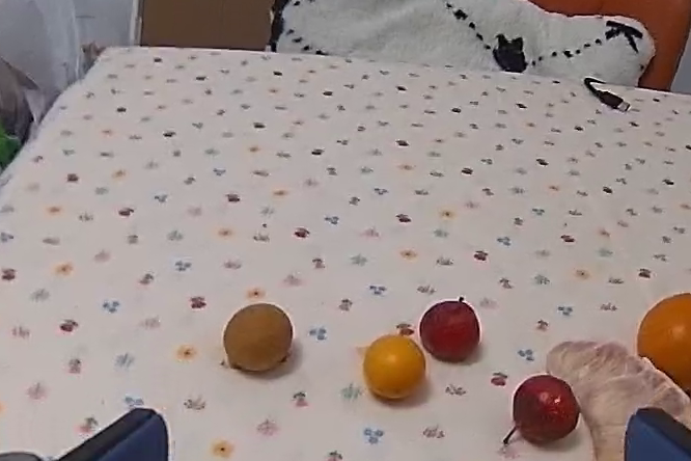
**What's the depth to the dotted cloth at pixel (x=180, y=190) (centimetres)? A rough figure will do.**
About 40 centimeters.

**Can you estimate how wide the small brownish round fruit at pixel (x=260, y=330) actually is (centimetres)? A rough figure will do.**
About 3 centimeters.

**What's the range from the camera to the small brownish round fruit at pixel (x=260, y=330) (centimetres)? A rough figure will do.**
About 29 centimeters.

